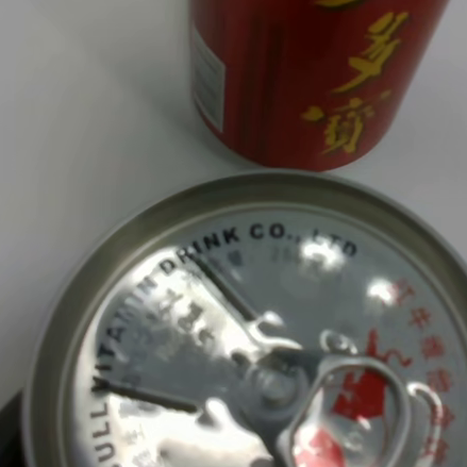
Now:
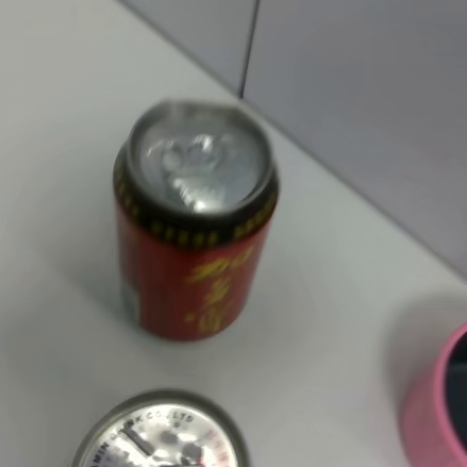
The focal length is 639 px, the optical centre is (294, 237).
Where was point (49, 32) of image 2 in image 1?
out of view
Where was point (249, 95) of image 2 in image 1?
out of view
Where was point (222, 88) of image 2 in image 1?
out of view
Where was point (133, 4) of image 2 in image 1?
out of view
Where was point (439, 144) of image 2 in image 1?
out of view
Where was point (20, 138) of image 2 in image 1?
out of view
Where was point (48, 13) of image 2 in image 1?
out of view
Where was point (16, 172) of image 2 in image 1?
out of view
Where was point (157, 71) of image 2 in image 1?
out of view
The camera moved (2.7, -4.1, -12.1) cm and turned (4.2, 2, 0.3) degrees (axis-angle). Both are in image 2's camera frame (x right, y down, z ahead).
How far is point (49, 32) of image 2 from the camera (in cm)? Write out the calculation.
Same point in image 1: out of view, so can't triangulate
Estimated depth ≈ 39.7 cm
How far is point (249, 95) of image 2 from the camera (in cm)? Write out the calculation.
Same point in image 1: out of view, so can't triangulate
Estimated depth ≈ 41.3 cm
